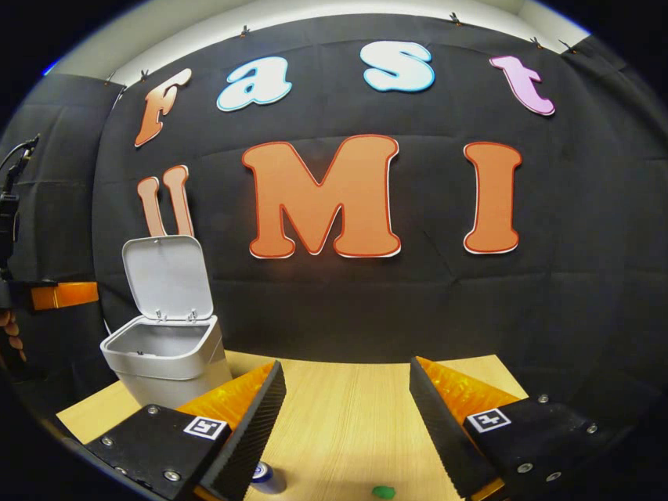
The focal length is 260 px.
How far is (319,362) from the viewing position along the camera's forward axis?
0.647m

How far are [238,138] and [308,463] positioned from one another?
82.1cm

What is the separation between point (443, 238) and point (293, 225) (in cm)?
33.7

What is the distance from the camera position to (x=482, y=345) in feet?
1.847

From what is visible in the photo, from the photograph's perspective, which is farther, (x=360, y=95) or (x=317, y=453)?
(x=360, y=95)

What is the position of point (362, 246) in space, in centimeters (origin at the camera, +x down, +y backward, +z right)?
(-1.2, -55.9, 6.3)

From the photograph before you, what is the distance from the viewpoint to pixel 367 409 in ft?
1.438

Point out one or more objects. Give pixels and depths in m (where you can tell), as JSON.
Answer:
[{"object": "bin", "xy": [167, 359]}, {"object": "wooden desktop", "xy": [344, 430], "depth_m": 0.369}, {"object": "pop can", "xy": [267, 477]}]

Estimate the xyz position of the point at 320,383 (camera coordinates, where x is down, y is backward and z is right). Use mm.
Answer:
(363, -550, -32)

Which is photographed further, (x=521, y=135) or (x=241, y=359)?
(x=241, y=359)

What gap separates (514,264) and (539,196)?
0.211m

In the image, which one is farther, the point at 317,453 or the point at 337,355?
the point at 337,355

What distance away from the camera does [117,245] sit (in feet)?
2.087

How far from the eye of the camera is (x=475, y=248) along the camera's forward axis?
526mm

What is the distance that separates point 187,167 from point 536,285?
1.018 meters

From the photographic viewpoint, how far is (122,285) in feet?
2.177

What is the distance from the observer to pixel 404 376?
55.3 cm

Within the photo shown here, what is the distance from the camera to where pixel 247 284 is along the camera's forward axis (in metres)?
0.633
